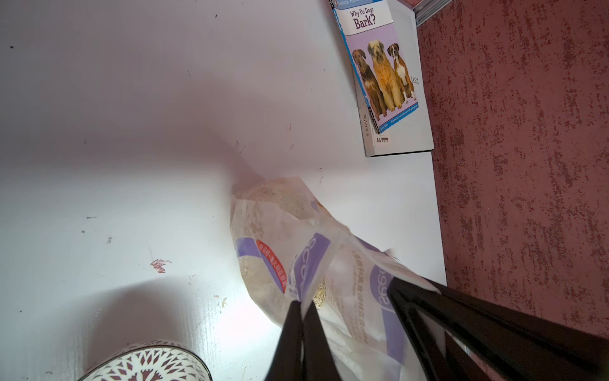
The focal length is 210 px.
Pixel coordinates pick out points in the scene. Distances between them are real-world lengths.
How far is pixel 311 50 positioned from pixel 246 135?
0.613 ft

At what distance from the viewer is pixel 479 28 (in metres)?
0.492

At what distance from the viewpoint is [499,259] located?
48.2cm

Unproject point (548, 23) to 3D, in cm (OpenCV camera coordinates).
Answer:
(46.4, -29.3, 40.3)

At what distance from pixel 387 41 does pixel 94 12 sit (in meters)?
0.438

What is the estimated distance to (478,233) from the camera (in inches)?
20.09

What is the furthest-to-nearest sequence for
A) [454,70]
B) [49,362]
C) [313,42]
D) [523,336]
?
[454,70] → [313,42] → [49,362] → [523,336]

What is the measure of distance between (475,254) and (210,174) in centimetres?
61.6

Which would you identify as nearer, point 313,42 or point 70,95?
point 70,95

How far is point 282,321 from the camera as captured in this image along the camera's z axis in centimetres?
15.7

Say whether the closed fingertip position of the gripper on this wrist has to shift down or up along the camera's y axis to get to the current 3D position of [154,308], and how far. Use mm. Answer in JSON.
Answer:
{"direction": "down", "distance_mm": 64}

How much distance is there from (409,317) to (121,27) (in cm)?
35.0

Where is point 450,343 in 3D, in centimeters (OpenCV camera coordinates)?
(7.6, 7.3, 10.9)

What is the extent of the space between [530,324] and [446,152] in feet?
1.879

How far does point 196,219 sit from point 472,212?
0.601 m

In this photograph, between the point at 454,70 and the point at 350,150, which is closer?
the point at 350,150

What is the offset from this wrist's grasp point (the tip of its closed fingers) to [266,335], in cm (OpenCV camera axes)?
(-4.7, 12.6, 18.1)

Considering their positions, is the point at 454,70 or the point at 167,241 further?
the point at 454,70

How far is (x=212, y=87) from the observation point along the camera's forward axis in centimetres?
26.7

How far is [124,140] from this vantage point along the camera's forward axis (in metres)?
0.218

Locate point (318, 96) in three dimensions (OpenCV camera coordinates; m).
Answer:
(0.027, -0.143, 0.355)

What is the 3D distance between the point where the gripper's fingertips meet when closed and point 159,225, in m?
0.201

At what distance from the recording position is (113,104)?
21.5 centimetres

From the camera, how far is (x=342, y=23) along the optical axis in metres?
0.360

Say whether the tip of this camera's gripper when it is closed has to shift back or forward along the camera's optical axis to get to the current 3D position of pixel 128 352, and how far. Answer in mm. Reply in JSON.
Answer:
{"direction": "forward", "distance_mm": 66}

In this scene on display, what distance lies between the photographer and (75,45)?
0.204 metres

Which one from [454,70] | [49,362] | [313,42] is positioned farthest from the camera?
[454,70]
